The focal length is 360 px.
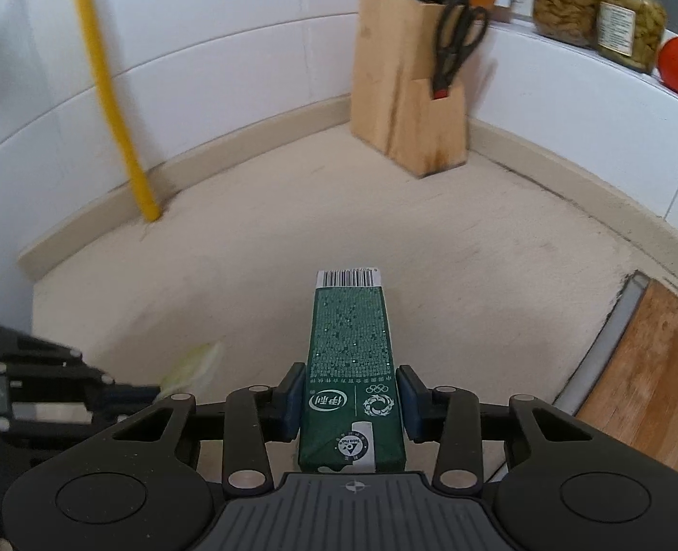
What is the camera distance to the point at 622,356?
18.1 cm

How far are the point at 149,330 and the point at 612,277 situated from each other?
0.412m

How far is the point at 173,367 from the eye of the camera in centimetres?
23.7

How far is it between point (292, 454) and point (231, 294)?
15.0 centimetres

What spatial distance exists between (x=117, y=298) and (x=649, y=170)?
0.538 metres

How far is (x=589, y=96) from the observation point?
0.267 m

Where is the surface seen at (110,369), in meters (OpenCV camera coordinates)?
(-0.185, 0.073, 0.237)

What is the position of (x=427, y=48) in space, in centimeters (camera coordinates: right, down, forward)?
(8.2, -22.0, 28.5)

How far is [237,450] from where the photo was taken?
0.208 feet

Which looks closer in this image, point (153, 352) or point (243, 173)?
point (153, 352)

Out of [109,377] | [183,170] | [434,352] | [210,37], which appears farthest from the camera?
[183,170]

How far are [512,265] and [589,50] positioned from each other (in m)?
0.283

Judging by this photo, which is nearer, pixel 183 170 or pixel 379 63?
pixel 379 63

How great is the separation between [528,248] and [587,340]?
4.14 inches

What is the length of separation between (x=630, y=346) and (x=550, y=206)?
199 mm

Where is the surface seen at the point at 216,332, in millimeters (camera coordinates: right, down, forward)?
(-93, 43, 257)

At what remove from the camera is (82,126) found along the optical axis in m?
0.296

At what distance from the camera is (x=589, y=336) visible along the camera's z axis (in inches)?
8.79

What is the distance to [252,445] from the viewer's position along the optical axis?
0.066 metres

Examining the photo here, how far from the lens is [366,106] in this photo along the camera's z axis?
0.405 meters

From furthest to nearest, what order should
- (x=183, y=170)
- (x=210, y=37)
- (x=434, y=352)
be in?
(x=183, y=170)
(x=210, y=37)
(x=434, y=352)

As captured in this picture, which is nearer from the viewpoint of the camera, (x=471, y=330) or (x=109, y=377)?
(x=109, y=377)

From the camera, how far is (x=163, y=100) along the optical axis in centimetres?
34.3
